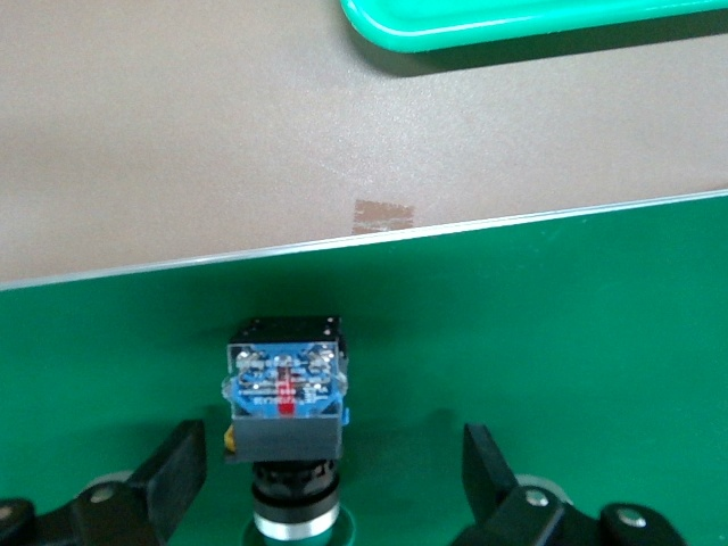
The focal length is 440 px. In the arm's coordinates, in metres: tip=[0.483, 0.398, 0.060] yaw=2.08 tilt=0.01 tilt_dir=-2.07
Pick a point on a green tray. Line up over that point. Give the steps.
Green tray: pixel (400, 25)
Going straight down, the gripper lands at: (337, 435)
Gap right in the image ≈ 0.028 m
Gap up in the image ≈ 0.162 m
Image right, in the arm's axes = (cos(yaw), sin(yaw)) = (cos(2.08), sin(2.08)) = (-0.487, 0.873)
Image up, in the arm's axes = (-sin(yaw), cos(yaw)) = (-0.873, -0.487)
Move = gap right × image right + gap up × image up = 0.028 × (-0.487, 0.873) + 0.162 × (-0.873, -0.487) = (-0.155, -0.054) m
Target = tip + move = (0.483, 0.398) + (-0.155, -0.054) = (0.328, 0.344) m
Distance to move = √((-0.155)² + (-0.054)²) = 0.164 m
Lined up already (within 0.02 m)? 0.164 ≥ 0.02, so no
